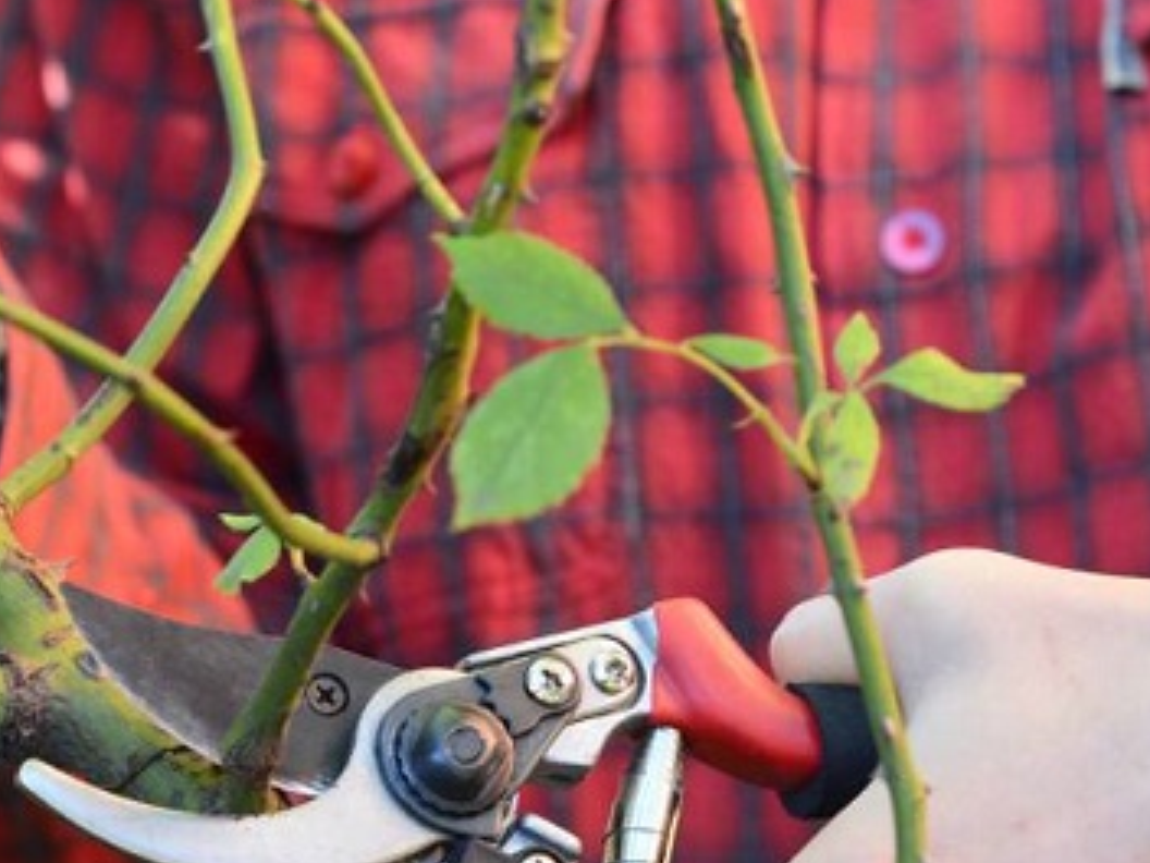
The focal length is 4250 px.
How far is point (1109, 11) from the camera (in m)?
0.948
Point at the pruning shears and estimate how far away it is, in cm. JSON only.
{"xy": [472, 795], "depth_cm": 70.1}
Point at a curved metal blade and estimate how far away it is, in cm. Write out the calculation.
Position in the image: (269, 835)
Endpoints: (34, 799), (439, 831)
Size in the image = √((439 - 34)² + (831 - 799)²) = 406 px
Actual size ≈ 6.3 cm
Distance from the camera = focal length · actual size / size in the image = 4250 · 6.3 / 406 = 65.9 cm
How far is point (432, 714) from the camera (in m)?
0.708
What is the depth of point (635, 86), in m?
0.986
